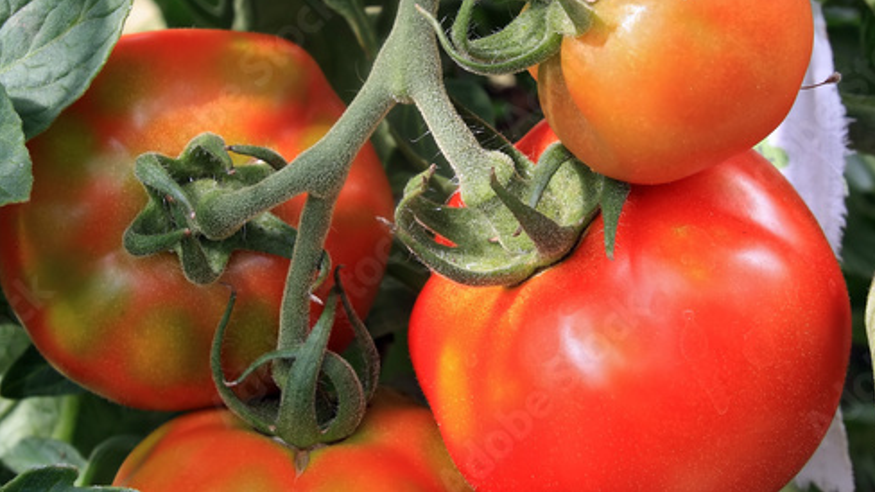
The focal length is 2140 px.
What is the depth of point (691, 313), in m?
0.369
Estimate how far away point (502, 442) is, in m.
0.384
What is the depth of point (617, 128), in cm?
35.4
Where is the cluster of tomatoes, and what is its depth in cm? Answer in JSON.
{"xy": [497, 363], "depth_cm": 38.1}
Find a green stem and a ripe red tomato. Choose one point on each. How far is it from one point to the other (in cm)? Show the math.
Green stem: at (389, 65), depth: about 38.6 cm
Ripe red tomato: at (646, 363), depth: about 36.9 cm
Offset across the image: about 6.8 cm
Depth offset = 38.6 - 36.9 = 1.7 cm
Total distance = sqrt(offset across the image^2 + depth offset^2) = sqrt(6.8^2 + 1.7^2) = 7.0 cm
